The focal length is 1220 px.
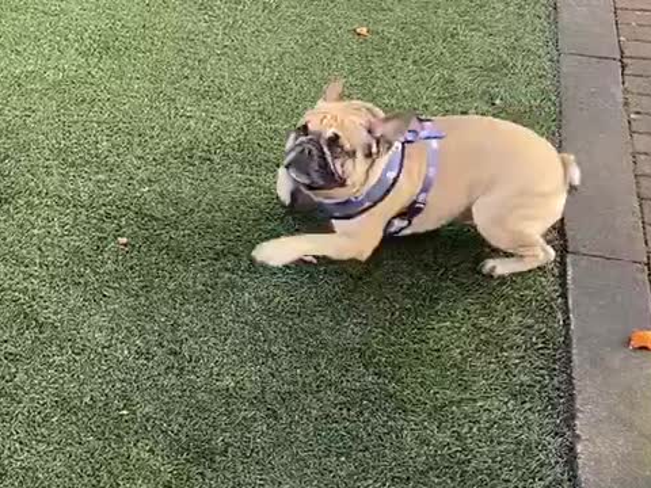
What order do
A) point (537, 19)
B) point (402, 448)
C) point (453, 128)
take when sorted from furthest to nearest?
point (537, 19) > point (453, 128) > point (402, 448)

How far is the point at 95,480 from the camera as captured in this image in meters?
2.39

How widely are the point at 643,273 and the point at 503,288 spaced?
378mm

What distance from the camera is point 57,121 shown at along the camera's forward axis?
11.5 feet

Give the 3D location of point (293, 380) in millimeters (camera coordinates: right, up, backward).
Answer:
(-70, -300, -2675)

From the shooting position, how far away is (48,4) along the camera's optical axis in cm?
412

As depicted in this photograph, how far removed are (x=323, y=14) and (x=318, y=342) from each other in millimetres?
1761

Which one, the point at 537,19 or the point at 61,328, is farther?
the point at 537,19

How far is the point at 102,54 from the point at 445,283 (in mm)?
1496

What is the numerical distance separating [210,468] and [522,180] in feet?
3.46

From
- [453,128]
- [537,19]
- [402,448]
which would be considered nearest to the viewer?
[402,448]

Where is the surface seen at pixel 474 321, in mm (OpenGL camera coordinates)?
(351, -185, -2890)

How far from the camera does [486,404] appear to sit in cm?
267

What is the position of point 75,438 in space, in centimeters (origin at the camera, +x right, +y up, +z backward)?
(-51, -40, -248)

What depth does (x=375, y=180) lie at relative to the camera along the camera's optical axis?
9.46ft

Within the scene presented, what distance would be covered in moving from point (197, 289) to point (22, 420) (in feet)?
1.89

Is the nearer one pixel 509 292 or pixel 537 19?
pixel 509 292

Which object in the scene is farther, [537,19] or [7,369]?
[537,19]

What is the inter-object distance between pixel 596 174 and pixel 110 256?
4.59ft

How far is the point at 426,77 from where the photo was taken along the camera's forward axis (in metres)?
3.86

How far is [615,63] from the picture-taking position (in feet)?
13.3

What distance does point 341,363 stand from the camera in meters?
2.73

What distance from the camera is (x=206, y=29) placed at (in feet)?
13.3
